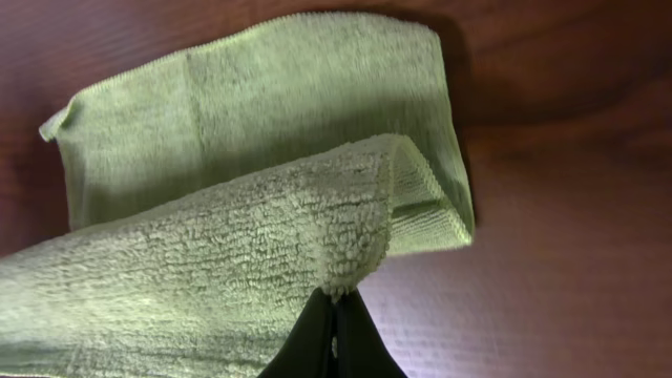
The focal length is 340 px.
[request] From where this photo was taken, how far away is pixel (469, 233)? (Unit: mm) Return JSON.
[reply] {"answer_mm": 153}
[request] Would you say pixel (435, 179) is behind pixel (407, 18), depth-wise, from the camera's view? Return JSON.
[reply] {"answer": false}
[request] Please estimate how far pixel (532, 56) lies from pixel (557, 164). (Unit: mm) Return JSON.
[reply] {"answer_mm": 47}
[request] Tell me the distance from the camera to pixel (532, 56). (Unit: mm) Return JSON.
[reply] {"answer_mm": 142}
